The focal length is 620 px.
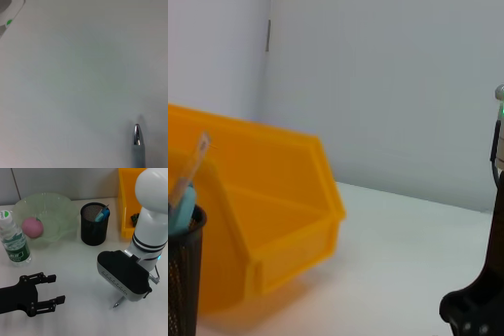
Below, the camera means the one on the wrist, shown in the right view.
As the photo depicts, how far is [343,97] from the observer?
87.9 cm

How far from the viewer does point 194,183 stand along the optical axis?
1.398ft

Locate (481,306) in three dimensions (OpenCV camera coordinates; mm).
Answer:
(72, 69, 307)

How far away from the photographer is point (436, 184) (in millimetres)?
850

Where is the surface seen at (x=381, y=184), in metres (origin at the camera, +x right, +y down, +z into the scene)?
(0.064, 0.023, 0.879)

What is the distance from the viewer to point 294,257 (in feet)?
1.519

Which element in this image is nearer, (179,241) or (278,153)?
(179,241)

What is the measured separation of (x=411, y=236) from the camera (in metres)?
0.678

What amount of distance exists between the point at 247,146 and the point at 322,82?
1.156ft

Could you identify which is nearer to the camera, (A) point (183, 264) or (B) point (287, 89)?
(A) point (183, 264)

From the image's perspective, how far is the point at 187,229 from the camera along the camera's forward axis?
331 mm

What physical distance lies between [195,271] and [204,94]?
444 millimetres

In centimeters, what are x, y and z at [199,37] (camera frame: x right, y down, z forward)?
(-15.3, -14.6, 72.5)

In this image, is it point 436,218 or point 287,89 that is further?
point 287,89

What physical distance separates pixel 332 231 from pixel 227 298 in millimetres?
118

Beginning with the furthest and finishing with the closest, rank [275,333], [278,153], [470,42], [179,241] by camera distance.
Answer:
[470,42] > [278,153] > [275,333] > [179,241]

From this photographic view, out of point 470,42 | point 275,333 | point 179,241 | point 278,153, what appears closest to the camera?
point 179,241

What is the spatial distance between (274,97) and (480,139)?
30.1cm

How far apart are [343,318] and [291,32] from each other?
518 millimetres

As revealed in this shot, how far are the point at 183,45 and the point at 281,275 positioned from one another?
34.2cm

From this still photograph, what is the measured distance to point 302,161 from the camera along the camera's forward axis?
1.735 feet

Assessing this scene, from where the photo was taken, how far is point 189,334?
354mm

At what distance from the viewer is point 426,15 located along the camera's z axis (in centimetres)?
81.9
